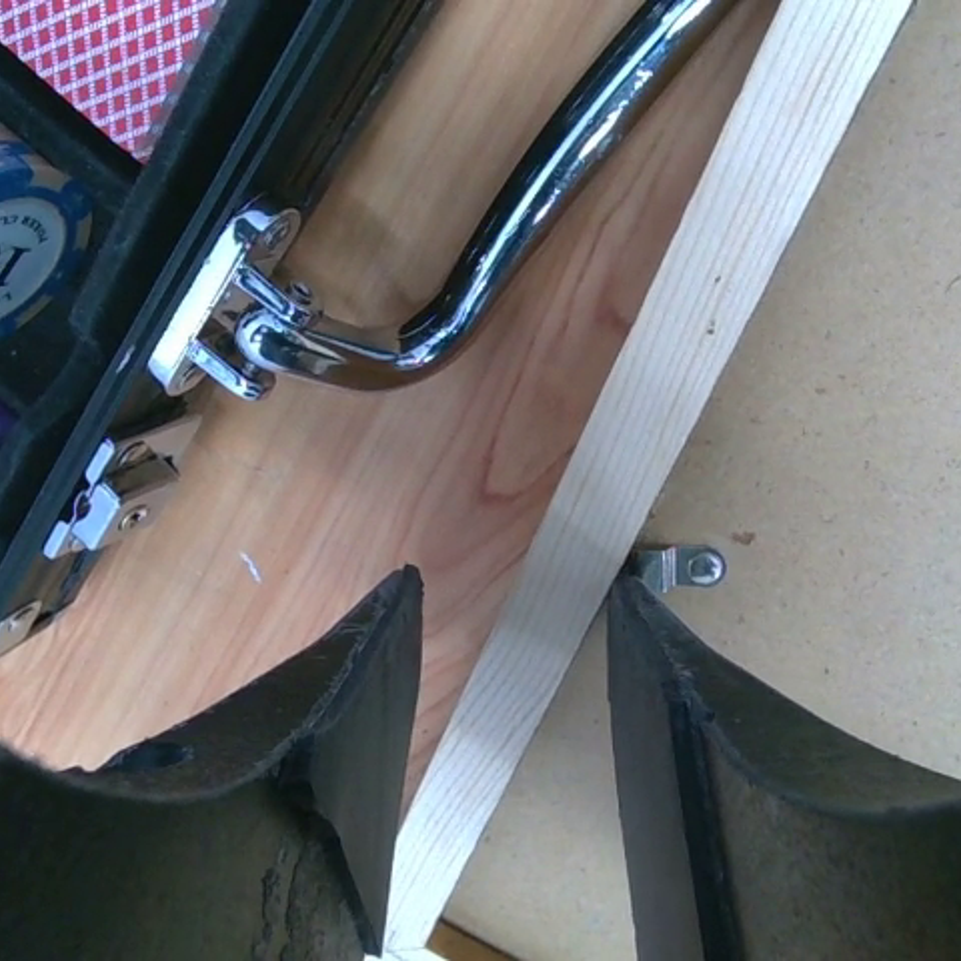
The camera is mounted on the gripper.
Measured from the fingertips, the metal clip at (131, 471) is 0.068m away.
